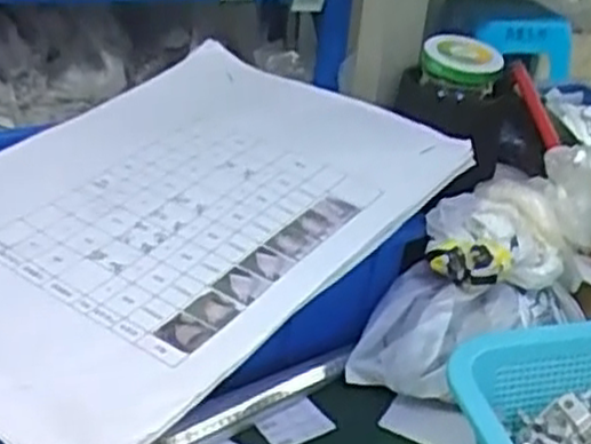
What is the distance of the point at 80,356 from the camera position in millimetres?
356

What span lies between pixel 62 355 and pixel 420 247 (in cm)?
21.8

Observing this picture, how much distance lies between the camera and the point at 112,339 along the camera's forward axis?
14.41 inches

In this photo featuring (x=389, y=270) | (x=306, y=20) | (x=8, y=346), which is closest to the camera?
(x=8, y=346)

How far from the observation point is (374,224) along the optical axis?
426 mm

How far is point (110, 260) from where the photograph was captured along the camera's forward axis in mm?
412

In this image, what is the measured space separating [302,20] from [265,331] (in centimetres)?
151.4

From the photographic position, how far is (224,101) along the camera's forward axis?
20.67 inches

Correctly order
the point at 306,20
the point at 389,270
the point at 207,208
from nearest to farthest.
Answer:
the point at 207,208 → the point at 389,270 → the point at 306,20

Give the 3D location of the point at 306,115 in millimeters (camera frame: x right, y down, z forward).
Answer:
(7, -64, 507)

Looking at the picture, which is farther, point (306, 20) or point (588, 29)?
point (588, 29)

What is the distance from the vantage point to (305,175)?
0.46m

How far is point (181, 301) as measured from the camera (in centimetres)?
38.7

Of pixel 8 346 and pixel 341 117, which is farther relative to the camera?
pixel 341 117

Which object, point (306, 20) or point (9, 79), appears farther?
point (9, 79)

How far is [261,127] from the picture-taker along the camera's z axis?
1.632 ft

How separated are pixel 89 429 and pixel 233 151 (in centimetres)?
20.4

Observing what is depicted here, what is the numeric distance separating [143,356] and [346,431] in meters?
0.14

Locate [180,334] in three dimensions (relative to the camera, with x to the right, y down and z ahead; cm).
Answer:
(-5.0, 4.9, 36.8)

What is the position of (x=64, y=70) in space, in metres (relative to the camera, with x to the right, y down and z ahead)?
(-0.664, -0.436, 2.459)

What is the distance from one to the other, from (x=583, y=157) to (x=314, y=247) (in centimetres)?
16.4

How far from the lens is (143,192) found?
0.45 meters

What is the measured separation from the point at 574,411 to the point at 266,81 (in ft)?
0.92
